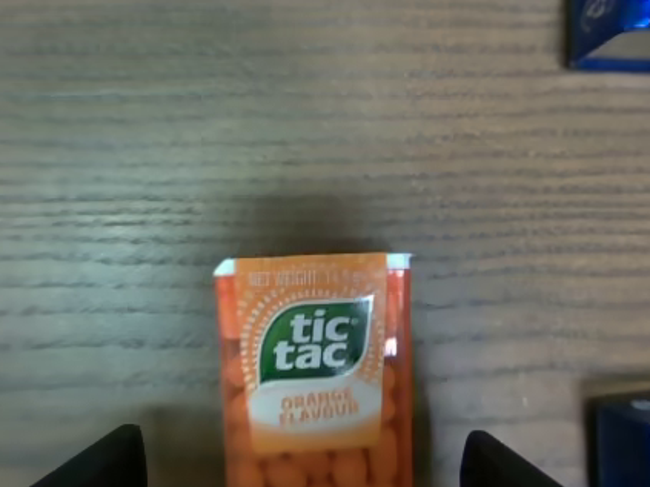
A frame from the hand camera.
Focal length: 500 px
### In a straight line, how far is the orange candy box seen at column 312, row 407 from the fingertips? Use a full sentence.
Measured from the fingertips, the orange candy box seen at column 312, row 407 is 1.0 in away.

